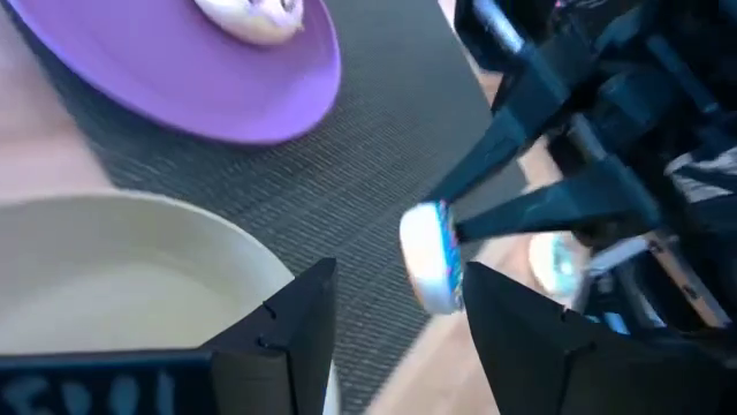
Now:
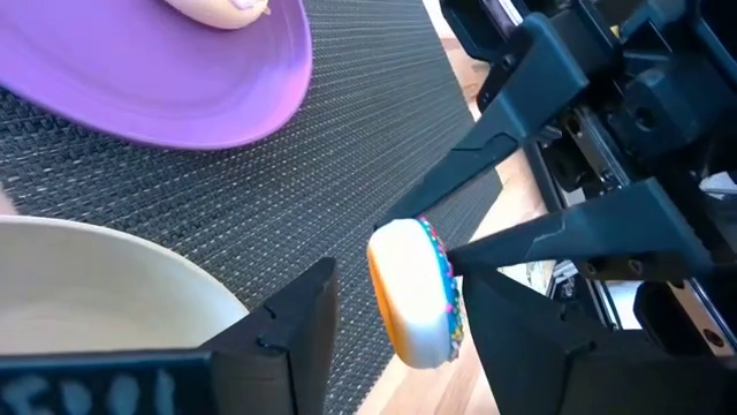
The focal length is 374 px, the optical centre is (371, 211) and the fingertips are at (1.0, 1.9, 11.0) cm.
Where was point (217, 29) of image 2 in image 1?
[258, 45]
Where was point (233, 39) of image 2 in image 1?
[271, 53]
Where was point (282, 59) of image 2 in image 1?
[315, 67]
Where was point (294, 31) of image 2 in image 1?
[324, 42]
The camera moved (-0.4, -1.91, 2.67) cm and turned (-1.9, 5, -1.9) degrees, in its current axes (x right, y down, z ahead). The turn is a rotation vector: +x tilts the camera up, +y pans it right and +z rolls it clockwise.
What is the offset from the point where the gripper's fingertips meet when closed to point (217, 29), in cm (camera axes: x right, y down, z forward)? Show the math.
In image 1: (258, 45)
Lens distortion: small, but the shift is too small to rely on once the turn is undone
Estimated depth: about 22.1 cm
Right of the camera: about -9.2 cm
Down from the camera: about -10.9 cm
From the fingertips = (right, down, depth) - fingertips = (-9.2, -10.9, 22.1) - (1.0, 1.9, 11.0) = (-10.2, -12.8, 11.1) cm
Between the fingers? no
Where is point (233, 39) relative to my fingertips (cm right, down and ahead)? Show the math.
In image 1: (271, 53)
Lens distortion: small
Without the rotation = (271, 53) rotated by (1.9, -5, 1.9) degrees = (239, 30)
Parallax in y = 30 - 39 = -9 px, too small to triangulate
Estimated depth: about 22.8 cm
Right of the camera = (x - centre x) * depth / focal length = (233 - 371) * 22.8 / 374 = -8.4 cm
Down from the camera = (y - centre y) * depth / focal length = (39 - 211) * 22.8 / 374 = -10.5 cm
From the fingertips = (right, down, depth) - fingertips = (-8.4, -10.5, 22.8) - (1.0, 1.9, 11.0) = (-9.4, -12.4, 11.8) cm
Between the fingers? no
